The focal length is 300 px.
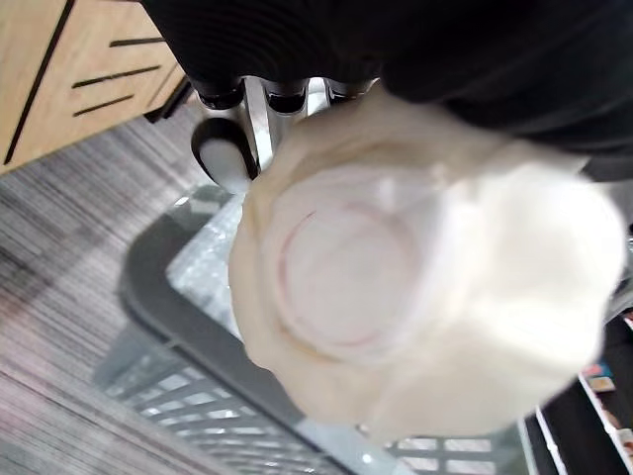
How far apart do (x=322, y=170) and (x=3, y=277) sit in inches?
30.06

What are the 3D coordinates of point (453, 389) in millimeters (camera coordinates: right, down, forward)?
(31, 35, 73)

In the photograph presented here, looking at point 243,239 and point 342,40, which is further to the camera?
point 243,239

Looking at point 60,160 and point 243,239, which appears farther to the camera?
point 60,160

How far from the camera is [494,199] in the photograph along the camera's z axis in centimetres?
6.1

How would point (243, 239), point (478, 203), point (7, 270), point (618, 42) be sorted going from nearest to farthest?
point (618, 42), point (478, 203), point (243, 239), point (7, 270)

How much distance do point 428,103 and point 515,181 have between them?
24 mm

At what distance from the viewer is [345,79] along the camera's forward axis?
0.249 feet

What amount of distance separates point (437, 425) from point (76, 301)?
79.2 cm

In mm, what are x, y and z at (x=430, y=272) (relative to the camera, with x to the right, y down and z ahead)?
(22, 6, 63)

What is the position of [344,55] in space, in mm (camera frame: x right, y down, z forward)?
(4, -41, 65)

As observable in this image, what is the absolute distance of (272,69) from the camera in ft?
0.251

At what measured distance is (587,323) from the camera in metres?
0.069

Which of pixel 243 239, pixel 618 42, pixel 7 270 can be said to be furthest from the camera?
pixel 7 270

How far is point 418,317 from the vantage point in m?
0.065

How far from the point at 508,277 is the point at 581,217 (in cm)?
1.8

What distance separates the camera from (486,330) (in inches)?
2.62

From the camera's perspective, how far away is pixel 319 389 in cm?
7.8

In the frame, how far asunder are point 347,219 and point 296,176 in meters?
0.018

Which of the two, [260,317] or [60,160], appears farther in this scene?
[60,160]

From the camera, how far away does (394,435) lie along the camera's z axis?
0.263ft

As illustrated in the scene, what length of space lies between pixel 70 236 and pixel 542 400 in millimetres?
879

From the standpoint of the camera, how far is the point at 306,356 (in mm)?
76
